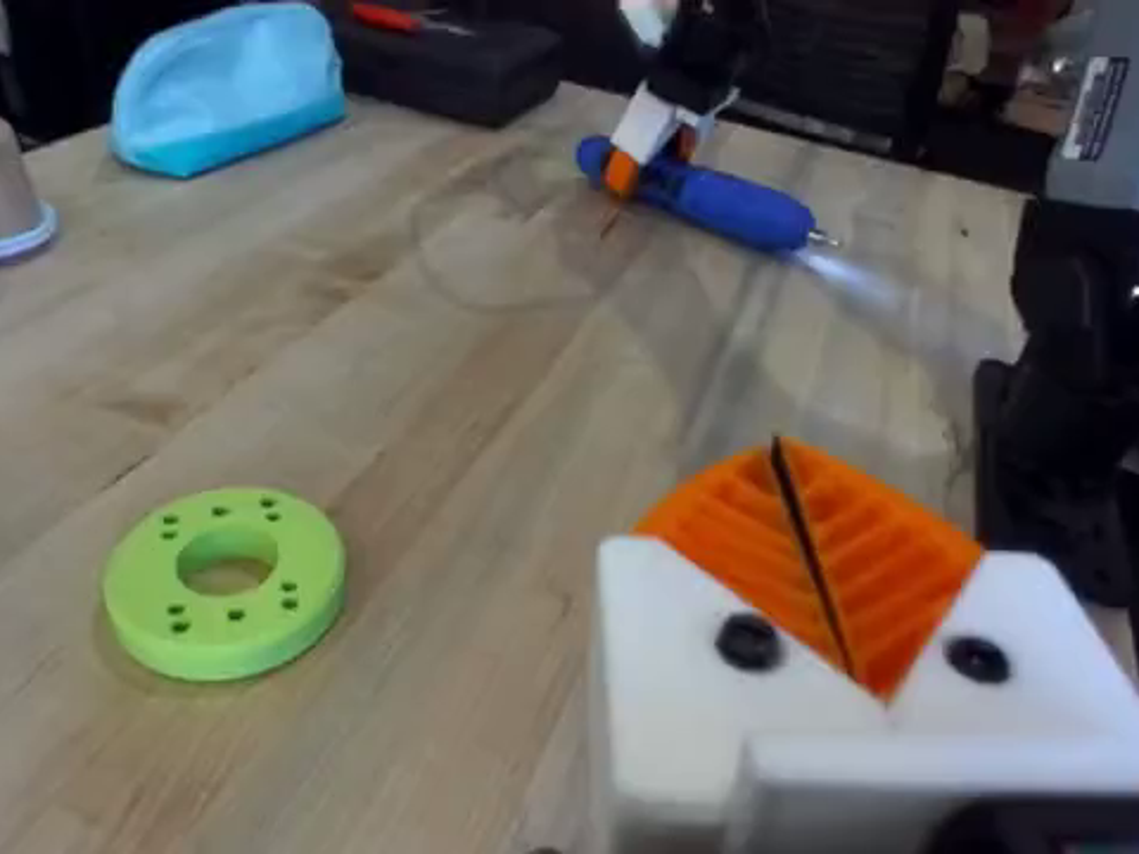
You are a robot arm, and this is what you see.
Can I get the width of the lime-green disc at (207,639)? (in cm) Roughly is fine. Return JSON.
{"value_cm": 9}
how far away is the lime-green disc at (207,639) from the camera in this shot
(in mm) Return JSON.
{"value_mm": 307}
